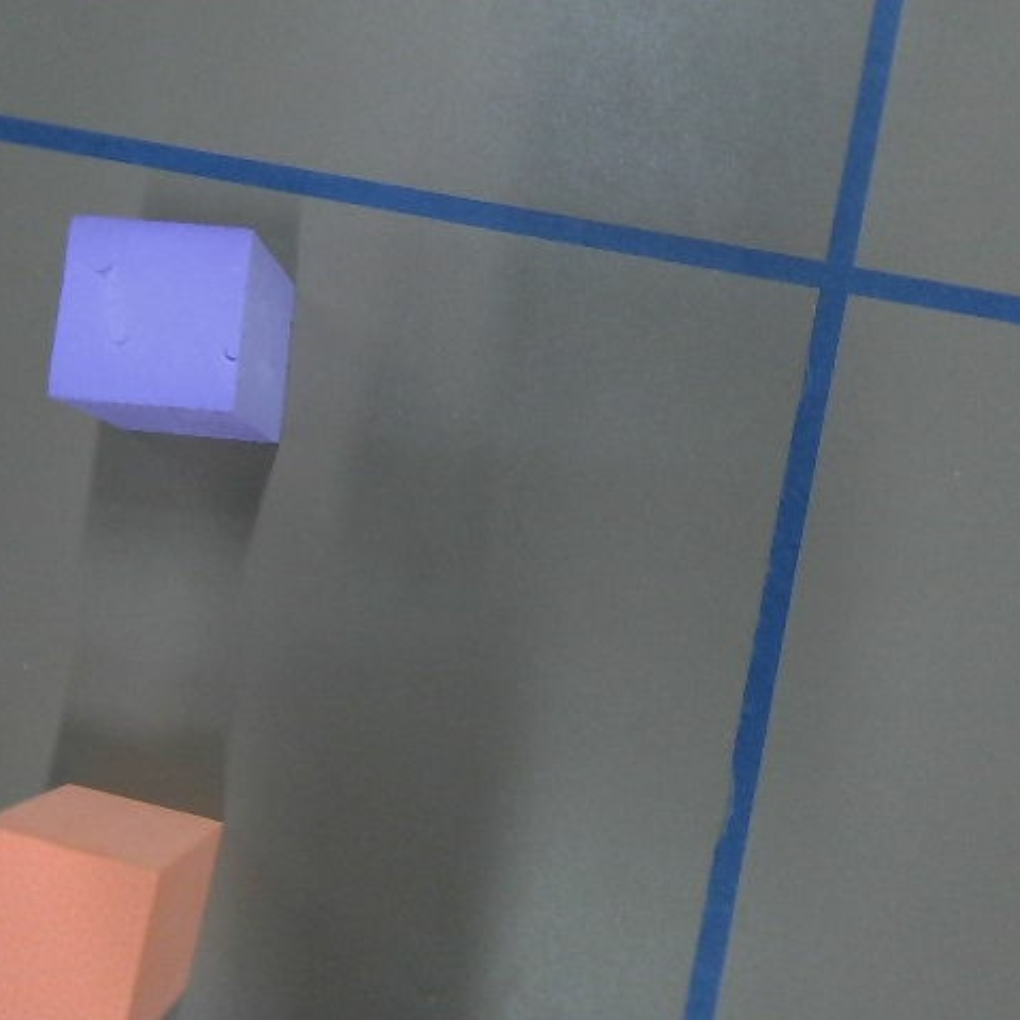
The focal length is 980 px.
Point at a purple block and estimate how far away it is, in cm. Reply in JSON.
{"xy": [177, 311], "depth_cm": 31.6}
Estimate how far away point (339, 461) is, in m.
0.37
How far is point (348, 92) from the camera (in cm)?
38.1
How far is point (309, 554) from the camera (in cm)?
36.7
